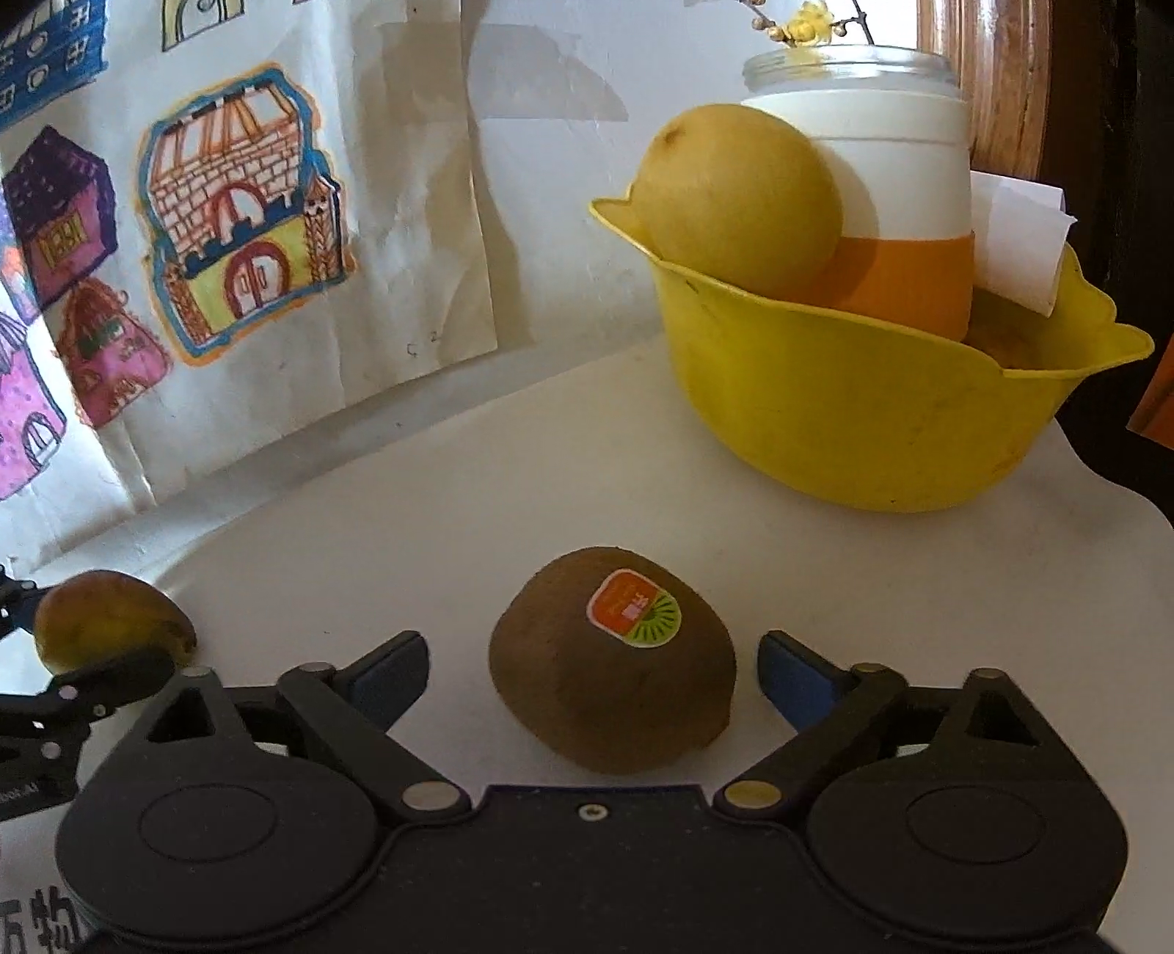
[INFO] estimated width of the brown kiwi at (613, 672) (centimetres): 6
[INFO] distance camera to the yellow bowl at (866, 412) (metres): 0.14
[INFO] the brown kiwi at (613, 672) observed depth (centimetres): 12
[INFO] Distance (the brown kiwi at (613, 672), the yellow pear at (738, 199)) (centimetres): 11
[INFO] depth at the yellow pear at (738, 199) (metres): 0.11
